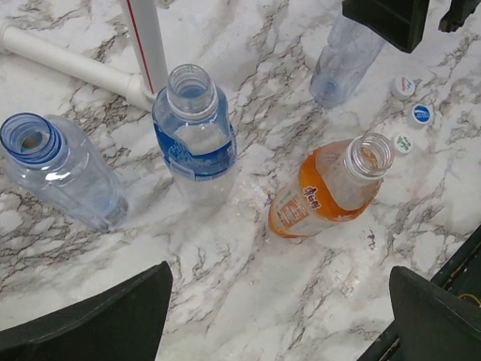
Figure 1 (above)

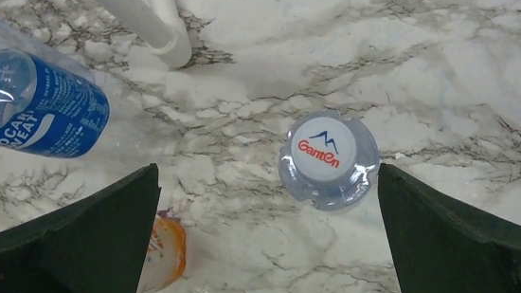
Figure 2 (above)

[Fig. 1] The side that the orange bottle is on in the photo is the right.
